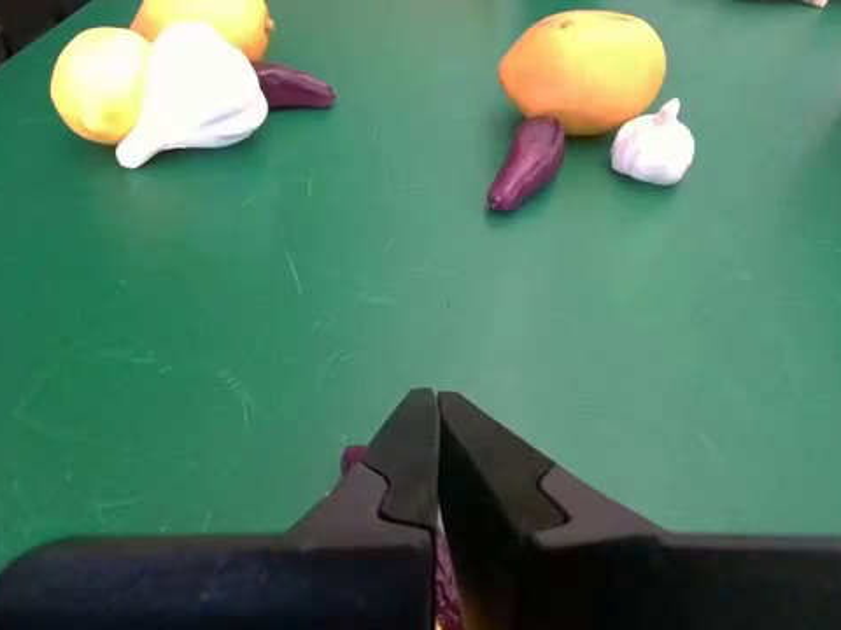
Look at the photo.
**What gripper opening do I need for the eggplant seen at [535, 154]?**
22mm

**distance the eggplant seen at [535, 154] and the yellow lemon seen at [104, 58]**
201mm

